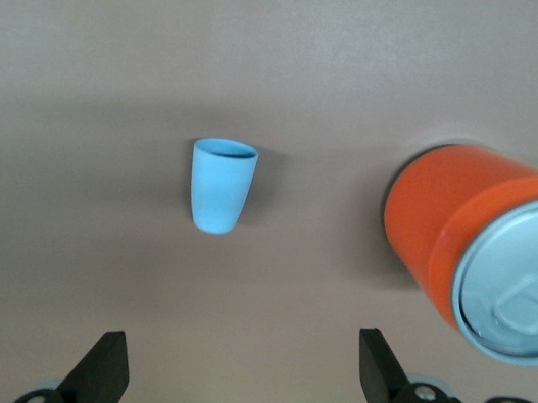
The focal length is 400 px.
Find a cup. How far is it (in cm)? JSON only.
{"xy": [223, 162], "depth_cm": 45.5}
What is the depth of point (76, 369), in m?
0.121
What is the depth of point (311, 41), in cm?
47.6
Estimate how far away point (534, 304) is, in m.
0.346
